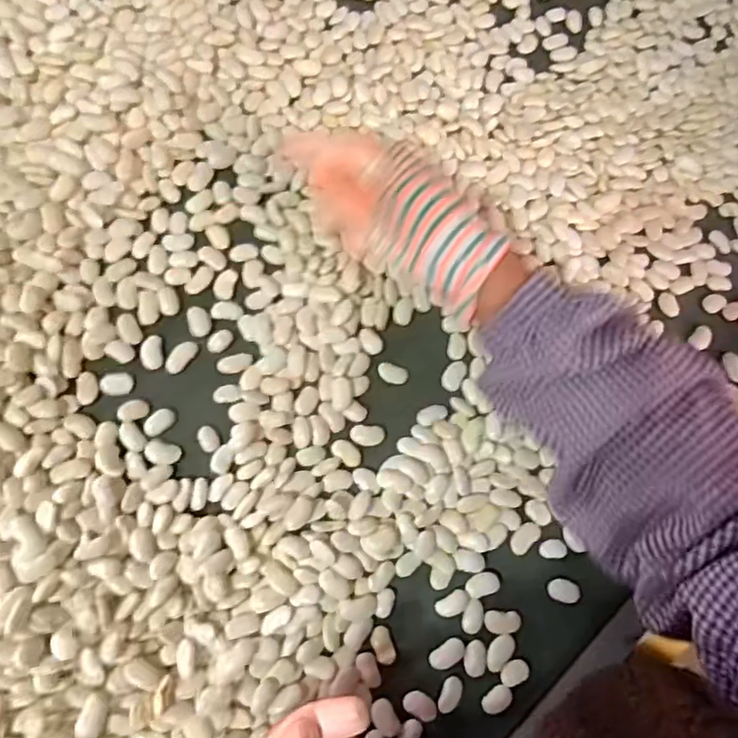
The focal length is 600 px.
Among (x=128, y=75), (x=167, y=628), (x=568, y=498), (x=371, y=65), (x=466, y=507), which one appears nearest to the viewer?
(x=568, y=498)

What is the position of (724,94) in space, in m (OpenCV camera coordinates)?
(0.333, -0.257, 0.555)

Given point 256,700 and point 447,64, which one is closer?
point 256,700

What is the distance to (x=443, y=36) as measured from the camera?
54.3 centimetres

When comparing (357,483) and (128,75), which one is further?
(128,75)

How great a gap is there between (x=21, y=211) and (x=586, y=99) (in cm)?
47.0

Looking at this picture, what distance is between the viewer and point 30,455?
1.318ft

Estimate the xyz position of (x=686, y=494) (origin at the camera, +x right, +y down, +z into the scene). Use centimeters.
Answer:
(15.5, 6.1, 28.7)

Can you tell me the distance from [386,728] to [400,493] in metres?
0.146

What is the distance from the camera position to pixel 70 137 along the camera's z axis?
0.459m

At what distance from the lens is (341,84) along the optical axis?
507 mm

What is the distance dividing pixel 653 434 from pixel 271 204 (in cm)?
32.6

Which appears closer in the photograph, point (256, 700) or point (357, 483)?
point (256, 700)

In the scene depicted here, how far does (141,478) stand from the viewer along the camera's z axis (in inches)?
16.21

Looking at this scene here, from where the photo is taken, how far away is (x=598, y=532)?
1.095 feet

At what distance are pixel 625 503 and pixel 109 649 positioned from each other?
31.2 cm

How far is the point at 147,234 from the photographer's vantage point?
1.525 feet

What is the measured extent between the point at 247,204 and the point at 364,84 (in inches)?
5.63

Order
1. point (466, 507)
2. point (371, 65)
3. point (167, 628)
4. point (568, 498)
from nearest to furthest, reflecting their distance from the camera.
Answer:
1. point (568, 498)
2. point (167, 628)
3. point (466, 507)
4. point (371, 65)

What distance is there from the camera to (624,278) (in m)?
0.486

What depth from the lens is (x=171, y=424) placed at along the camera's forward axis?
1.416 ft

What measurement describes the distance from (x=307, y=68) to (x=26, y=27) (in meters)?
0.217

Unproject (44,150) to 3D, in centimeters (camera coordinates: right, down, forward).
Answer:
(-23.7, -15.9, 45.3)
